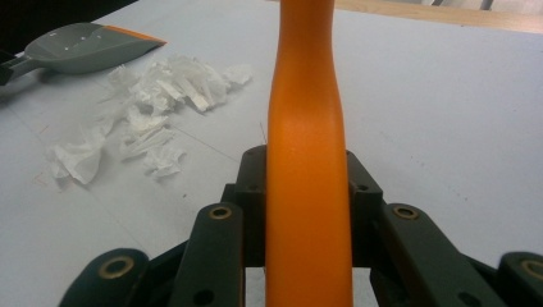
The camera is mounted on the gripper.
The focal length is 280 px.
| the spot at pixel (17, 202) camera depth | 233 mm. |
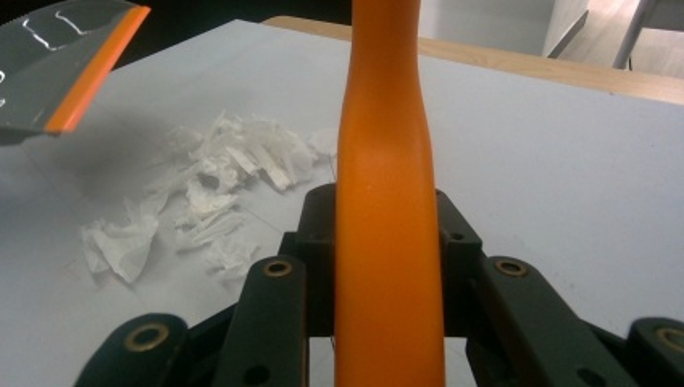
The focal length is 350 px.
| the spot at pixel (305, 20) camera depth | 664 mm. |
